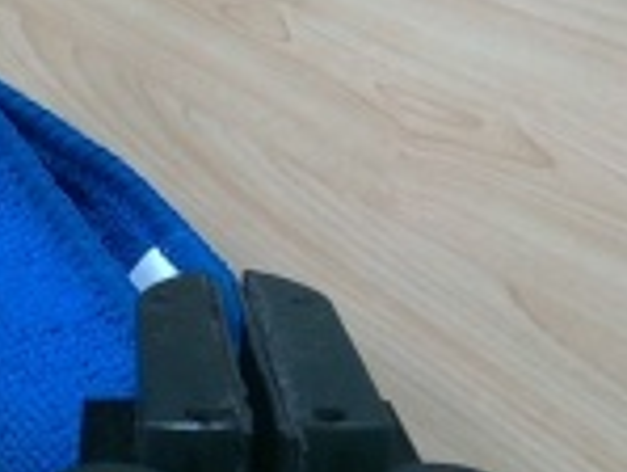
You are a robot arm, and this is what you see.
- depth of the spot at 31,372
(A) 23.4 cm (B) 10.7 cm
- (B)
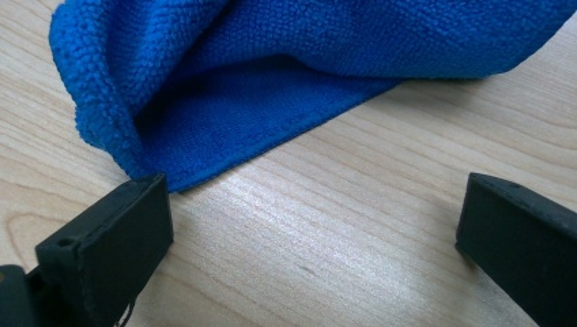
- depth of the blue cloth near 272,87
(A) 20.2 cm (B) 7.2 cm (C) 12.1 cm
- (C)
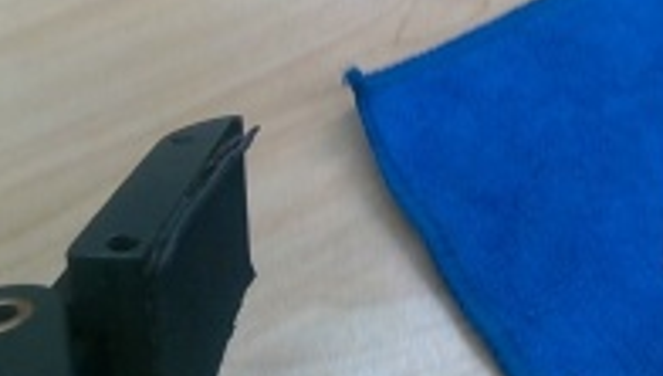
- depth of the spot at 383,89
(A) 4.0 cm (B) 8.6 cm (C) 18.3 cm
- (C)
